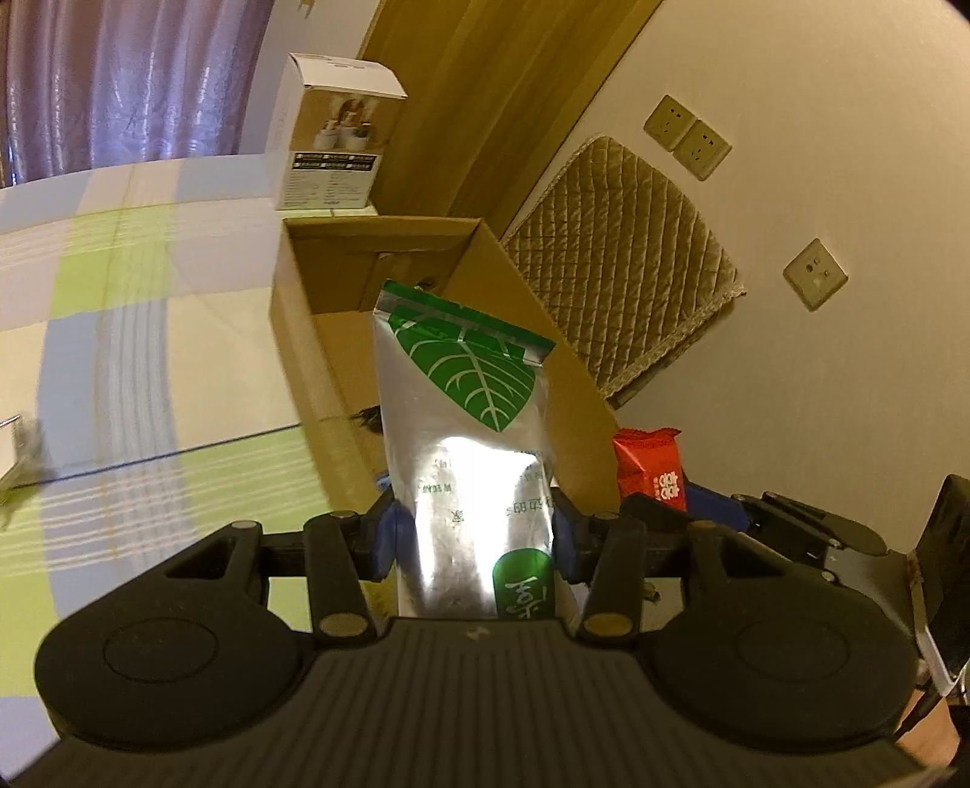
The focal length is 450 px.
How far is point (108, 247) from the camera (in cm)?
37.5
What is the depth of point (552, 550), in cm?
12.5
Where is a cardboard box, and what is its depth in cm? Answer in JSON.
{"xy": [338, 108], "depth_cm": 43.4}
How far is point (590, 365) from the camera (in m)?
0.84
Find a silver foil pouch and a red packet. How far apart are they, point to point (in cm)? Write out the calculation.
Silver foil pouch: at (459, 376), depth ≈ 15.5 cm
Red packet: at (648, 458), depth ≈ 21.9 cm
Gap in the image plane ≈ 10.2 cm
Depth gap = 21.9 - 15.5 = 6.4 cm
Straight-line distance = √(gap in the image plane² + depth gap²) = √(10.2² + 6.4²) = 12.0 cm
